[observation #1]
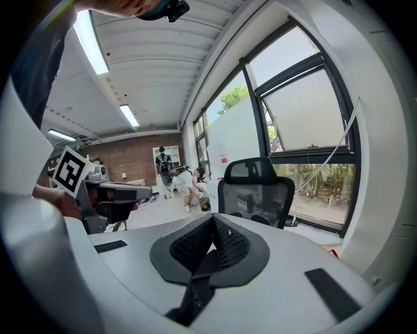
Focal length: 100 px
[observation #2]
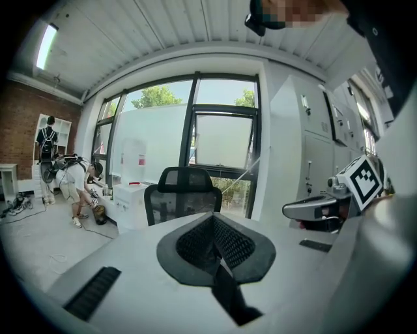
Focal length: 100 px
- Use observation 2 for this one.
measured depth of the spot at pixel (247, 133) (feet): 4.1
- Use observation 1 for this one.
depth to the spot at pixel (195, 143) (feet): 11.0
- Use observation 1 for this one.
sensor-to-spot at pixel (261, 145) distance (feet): 3.5
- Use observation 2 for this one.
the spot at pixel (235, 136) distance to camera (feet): 4.2
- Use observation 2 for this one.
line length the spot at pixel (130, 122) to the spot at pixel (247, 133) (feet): 6.5
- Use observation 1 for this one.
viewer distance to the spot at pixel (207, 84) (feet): 5.1
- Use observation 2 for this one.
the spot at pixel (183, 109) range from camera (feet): 4.2
